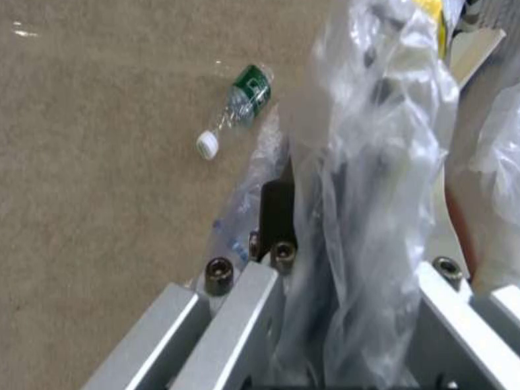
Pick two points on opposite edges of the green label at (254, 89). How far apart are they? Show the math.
Real span ~ 4.3 cm
Edges: (246, 95), (267, 80)
Span in pixels = sqrt((267 - 246)**2 + (95 - 80)**2) = 26 px
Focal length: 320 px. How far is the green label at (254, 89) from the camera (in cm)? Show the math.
Distance from the camera = focal length * real span / span in pixels = 320 * 4.3 / 26 = 52.9 cm
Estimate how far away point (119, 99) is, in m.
0.48
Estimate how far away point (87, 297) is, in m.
0.39
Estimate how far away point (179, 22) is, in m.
0.56
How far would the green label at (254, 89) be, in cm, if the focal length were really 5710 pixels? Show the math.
Distance from the camera = focal length * real span / span in pixels = 5710 * 4.3 / 26 = 944.3 cm
